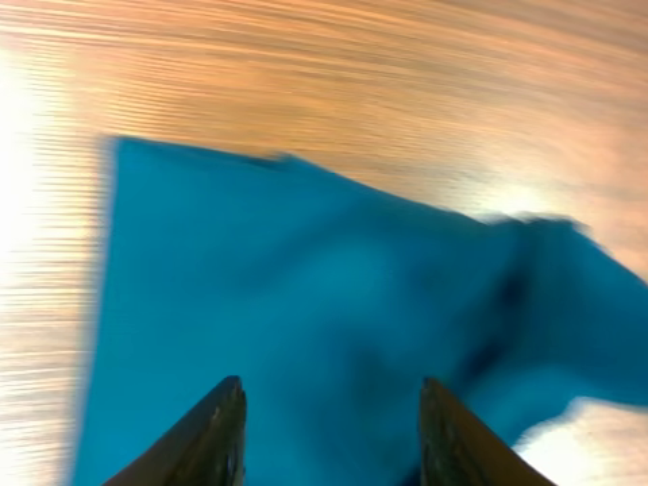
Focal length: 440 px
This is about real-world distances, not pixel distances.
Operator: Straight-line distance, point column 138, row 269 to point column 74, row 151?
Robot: 6.3 cm.
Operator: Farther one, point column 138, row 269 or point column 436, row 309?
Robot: Point column 436, row 309.
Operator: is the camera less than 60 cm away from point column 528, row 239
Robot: Yes.
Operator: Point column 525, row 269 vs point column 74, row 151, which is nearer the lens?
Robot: Point column 74, row 151.
